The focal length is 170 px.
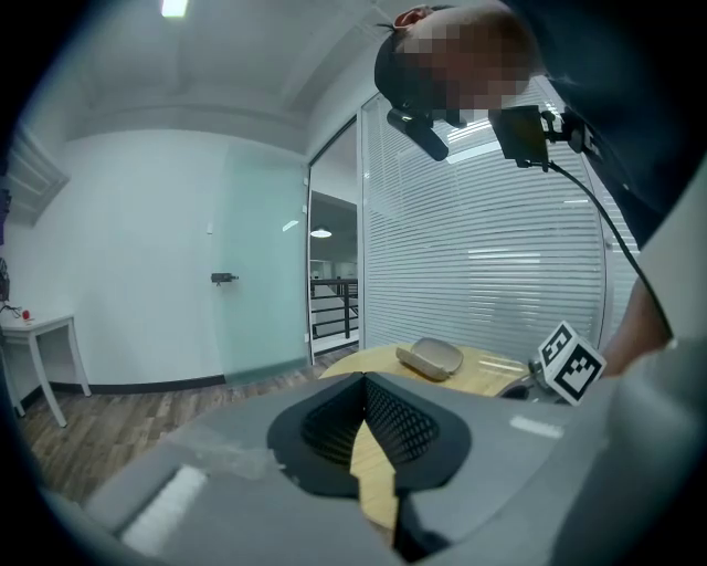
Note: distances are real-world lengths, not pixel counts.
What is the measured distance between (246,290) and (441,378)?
1.562 metres

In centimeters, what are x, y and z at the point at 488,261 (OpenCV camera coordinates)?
(48.4, -8.9, 52.6)

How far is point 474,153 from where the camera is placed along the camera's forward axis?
1.649 ft

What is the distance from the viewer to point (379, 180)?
0.888 m

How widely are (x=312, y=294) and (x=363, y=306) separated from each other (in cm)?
123.7

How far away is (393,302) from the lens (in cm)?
85.3

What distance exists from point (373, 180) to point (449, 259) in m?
0.662

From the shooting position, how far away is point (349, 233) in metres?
2.658

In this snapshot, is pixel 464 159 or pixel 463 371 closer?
pixel 463 371

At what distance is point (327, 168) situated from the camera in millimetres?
2033

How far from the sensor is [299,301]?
166.8 centimetres

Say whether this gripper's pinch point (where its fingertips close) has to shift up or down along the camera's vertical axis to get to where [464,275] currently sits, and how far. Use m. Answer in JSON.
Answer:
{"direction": "up", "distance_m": 0.091}

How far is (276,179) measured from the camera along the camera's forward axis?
1449 millimetres

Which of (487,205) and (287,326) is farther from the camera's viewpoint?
(287,326)

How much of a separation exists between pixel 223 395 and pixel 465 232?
1.981m

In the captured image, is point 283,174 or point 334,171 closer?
point 283,174

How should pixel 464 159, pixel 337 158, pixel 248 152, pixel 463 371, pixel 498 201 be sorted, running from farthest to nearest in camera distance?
pixel 337 158 → pixel 248 152 → pixel 464 159 → pixel 498 201 → pixel 463 371

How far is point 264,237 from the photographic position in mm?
1418

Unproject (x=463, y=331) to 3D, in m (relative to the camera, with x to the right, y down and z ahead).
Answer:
(0.426, 0.188, 0.601)

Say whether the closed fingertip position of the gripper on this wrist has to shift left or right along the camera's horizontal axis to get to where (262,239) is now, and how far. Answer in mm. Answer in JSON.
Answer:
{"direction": "left", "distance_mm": 914}

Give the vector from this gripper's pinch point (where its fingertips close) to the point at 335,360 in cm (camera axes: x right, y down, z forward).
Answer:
(-29.1, 85.8, 177.1)

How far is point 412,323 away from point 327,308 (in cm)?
154.7

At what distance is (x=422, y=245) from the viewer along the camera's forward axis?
0.730m

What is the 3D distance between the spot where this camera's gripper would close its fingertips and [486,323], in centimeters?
64.5

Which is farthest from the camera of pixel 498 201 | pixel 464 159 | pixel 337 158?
pixel 337 158

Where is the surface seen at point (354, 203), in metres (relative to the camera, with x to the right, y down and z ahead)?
(-0.073, -1.228, 2.363)

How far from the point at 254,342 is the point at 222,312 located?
0.396 m
